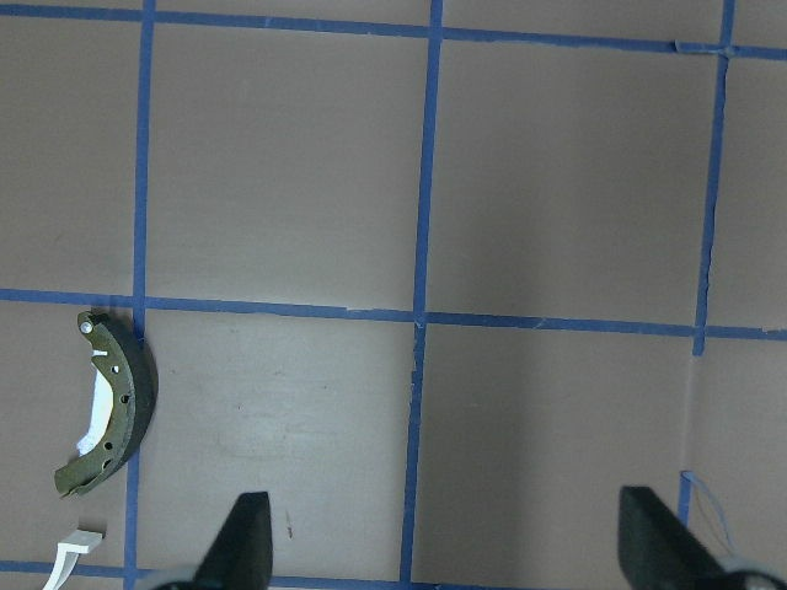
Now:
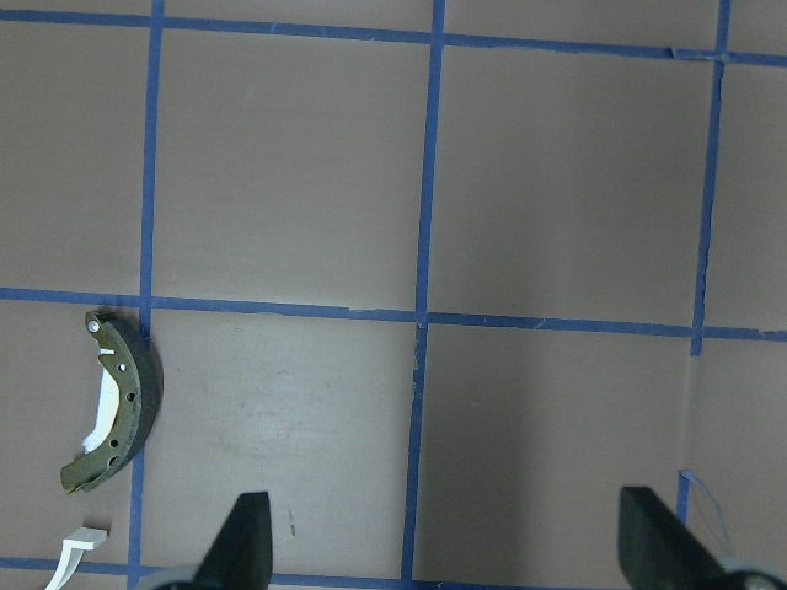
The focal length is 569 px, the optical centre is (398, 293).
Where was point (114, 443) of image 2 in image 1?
[109, 445]
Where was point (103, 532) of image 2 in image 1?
[99, 535]
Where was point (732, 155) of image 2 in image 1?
[736, 151]
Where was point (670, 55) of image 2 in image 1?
[673, 49]
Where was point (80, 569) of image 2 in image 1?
[76, 572]
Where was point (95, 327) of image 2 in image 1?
[87, 328]
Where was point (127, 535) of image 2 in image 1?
[122, 538]
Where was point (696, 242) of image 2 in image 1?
[699, 240]
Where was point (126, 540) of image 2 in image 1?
[121, 543]
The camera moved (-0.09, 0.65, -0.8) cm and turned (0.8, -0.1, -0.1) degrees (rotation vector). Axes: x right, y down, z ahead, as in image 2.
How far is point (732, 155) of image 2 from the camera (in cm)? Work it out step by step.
In image 1: (736, 151)
Lens distortion: small
Without the rotation = (736, 151) rotated by (-0.8, 0.1, 0.1) degrees = (736, 160)
Parallax in y = 160 - 155 = 5 px, too small to triangulate
Estimated depth ≈ 49.1 cm
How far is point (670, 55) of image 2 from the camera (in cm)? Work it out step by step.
In image 1: (673, 49)
Lens distortion: small
Without the rotation = (673, 49) rotated by (-0.8, 0.1, 0.1) degrees = (673, 59)
Parallax in y = 59 - 55 = 4 px, too small to triangulate
Estimated depth ≈ 48.6 cm
